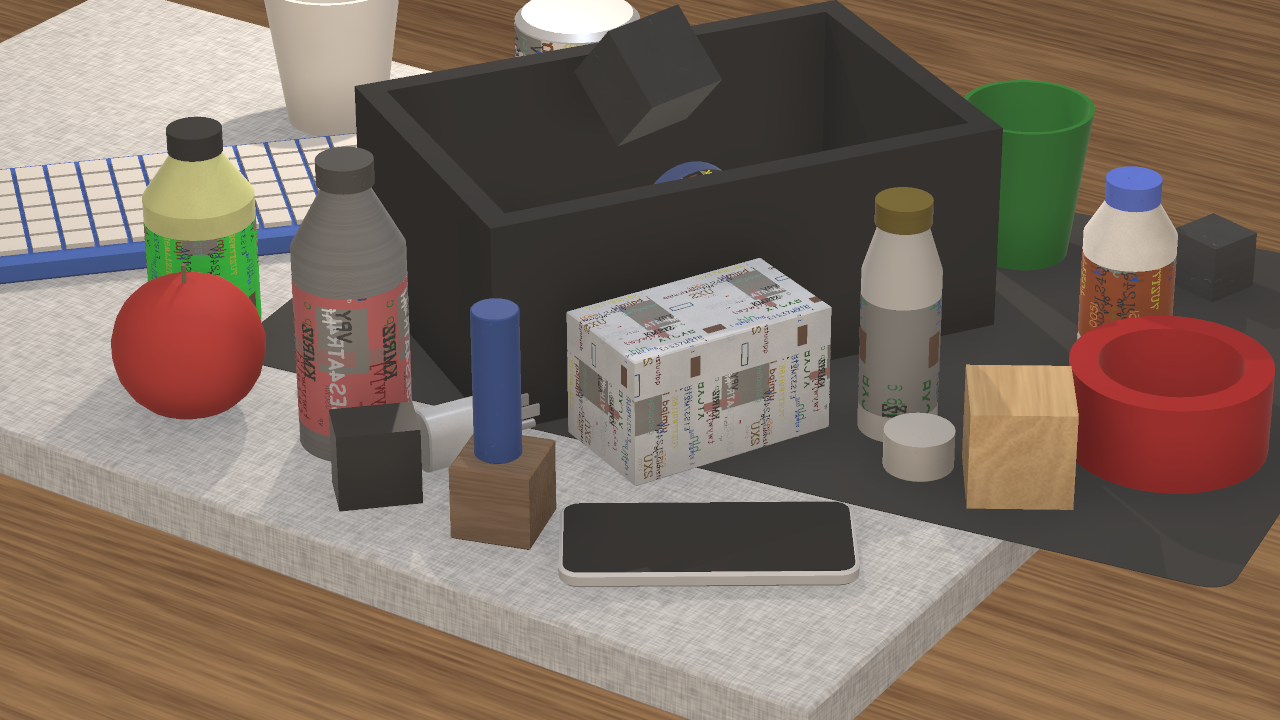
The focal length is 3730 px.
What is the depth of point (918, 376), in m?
1.94
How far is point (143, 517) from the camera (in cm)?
194.0
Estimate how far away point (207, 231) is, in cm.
199.8
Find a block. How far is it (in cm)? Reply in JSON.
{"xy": [503, 495], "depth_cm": 185.2}
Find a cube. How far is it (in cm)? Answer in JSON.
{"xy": [1215, 257], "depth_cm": 208.7}
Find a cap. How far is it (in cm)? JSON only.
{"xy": [918, 447], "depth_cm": 191.2}
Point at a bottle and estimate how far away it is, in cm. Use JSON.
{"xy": [1128, 252], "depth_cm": 198.8}
